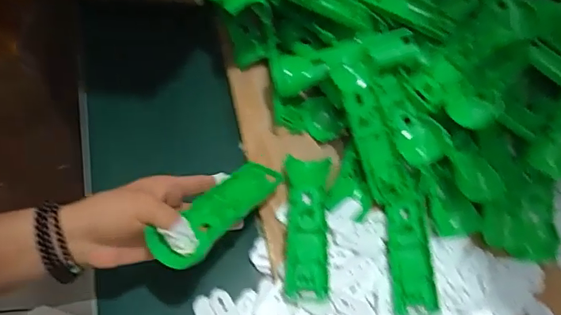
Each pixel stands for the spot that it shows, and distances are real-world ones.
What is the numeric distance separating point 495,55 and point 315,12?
203 mm

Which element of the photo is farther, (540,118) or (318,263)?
(540,118)

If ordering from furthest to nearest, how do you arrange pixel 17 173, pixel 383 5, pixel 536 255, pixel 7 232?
pixel 17 173 > pixel 383 5 > pixel 536 255 > pixel 7 232

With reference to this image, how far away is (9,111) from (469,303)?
583 mm

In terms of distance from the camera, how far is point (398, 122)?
53.4 centimetres

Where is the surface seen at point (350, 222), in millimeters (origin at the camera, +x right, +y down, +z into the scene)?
(75, 69, 514)

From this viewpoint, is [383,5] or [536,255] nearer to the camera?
[536,255]

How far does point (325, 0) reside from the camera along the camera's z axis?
1.803 ft

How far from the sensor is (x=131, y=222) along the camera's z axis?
0.377m

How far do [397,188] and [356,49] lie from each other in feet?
0.534

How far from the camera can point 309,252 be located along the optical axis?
0.479m

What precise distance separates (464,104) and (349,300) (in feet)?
0.779

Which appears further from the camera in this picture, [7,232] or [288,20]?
[288,20]

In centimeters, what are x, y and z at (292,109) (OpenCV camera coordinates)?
(1.4, -5.6, 56.5)

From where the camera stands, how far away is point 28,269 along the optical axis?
1.234 feet

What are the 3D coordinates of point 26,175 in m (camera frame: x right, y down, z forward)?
(-0.366, 0.026, 0.692)

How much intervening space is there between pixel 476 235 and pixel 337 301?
0.168 metres

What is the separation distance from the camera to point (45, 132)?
2.136 feet

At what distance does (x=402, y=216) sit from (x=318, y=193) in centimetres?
9.8

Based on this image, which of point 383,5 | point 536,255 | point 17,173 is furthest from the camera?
point 17,173

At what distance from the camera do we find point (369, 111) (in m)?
0.520

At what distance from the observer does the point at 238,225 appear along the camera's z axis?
46.2cm

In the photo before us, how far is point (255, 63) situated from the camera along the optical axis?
608 millimetres
